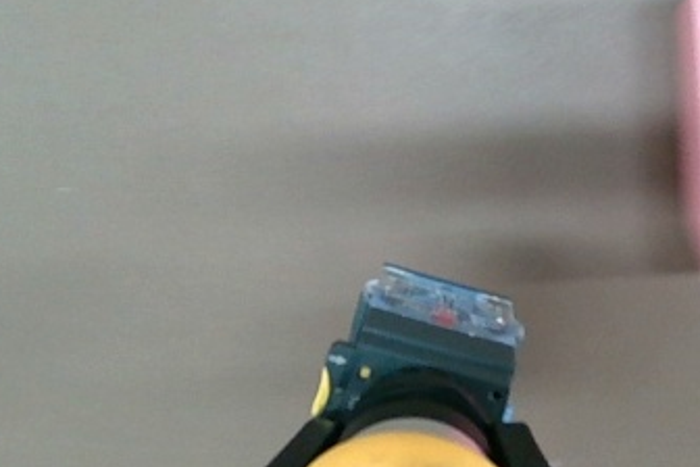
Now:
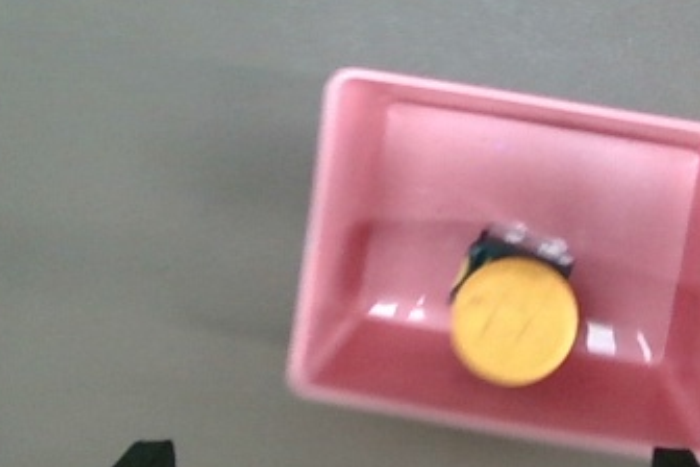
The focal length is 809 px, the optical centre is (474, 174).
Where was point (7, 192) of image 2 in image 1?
[321, 200]
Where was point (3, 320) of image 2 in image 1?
[347, 326]
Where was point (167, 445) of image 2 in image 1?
on the gripper
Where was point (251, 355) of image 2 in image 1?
[602, 293]
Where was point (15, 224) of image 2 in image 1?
[336, 228]
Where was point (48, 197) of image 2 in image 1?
[363, 192]
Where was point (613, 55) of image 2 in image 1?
out of view
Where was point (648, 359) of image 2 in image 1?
out of view
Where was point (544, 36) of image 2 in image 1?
out of view
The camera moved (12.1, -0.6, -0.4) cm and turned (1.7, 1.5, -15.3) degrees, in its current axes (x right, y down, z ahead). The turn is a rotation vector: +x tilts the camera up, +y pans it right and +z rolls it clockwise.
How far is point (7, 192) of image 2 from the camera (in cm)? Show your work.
Match in image 1: (321, 200)
Lens distortion: small
With the camera's turn undone = (321, 200) rotated by (-1.7, -1.5, 15.3) degrees = (294, 180)
Disparity in x = 294 - 7 = 287 px
Pixels from centre = 294 - 474 = -180 px
Depth = (focal length * move right - pixels from centre * move ahead) / disparity = (809 * 12.1 - (-180) * (-0.4)) / 287 = (9788.9 - 72) / 287 = 9716.9 / 287 = 33.9 cm
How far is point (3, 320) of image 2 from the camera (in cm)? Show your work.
Match in image 1: (347, 326)
Lens distortion: small
With the camera's turn undone = (347, 326) rotated by (-1.7, -1.5, 15.3) degrees = (285, 309)
Disparity in x = 285 - 3 = 282 px
Pixels from centre = 285 - 474 = -189 px
Depth = (focal length * move right - pixels from centre * move ahead) / disparity = (809 * 12.1 - (-189) * (-0.4)) / 282 = (9788.9 - 75.6) / 282 = 9713.3 / 282 = 34.4 cm
